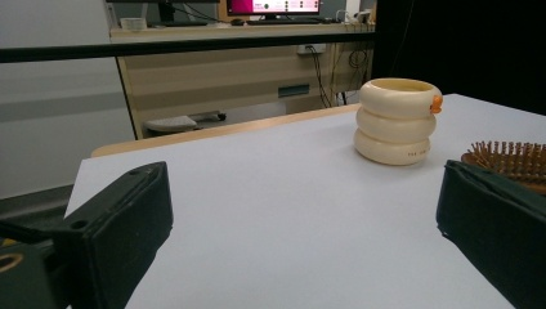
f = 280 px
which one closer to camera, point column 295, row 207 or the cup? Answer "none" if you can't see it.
point column 295, row 207
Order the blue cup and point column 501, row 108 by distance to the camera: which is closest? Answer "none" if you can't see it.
none
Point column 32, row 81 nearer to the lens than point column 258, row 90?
yes
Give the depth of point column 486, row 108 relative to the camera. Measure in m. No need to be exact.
0.59 metres
